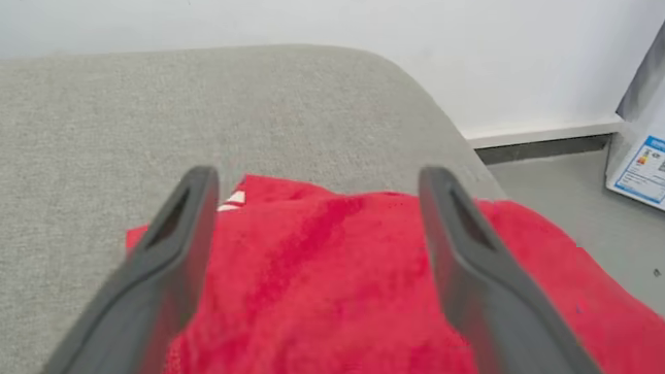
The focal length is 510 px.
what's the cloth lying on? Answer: It's lying on a grey fabric-covered surface with a rounded corner.
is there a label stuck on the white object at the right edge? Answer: Yes, there's a blue and white label on it.
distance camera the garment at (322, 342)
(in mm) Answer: 199
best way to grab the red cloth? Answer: pinch a raised fold, then lift slowly
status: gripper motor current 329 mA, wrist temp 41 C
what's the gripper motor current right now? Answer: The gripper motor current is 329 mA.
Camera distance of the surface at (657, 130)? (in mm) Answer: 753
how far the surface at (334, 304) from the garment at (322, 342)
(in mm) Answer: 18
